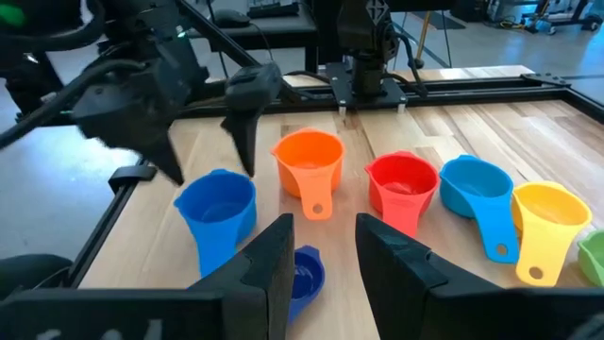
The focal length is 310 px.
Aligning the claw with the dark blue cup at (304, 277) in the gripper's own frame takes 0.9 cm to the left and 13.6 cm down.
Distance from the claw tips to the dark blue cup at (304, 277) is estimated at 19.2 cm.
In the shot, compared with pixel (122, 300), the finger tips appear higher.
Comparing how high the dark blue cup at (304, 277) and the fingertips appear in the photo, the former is lower.
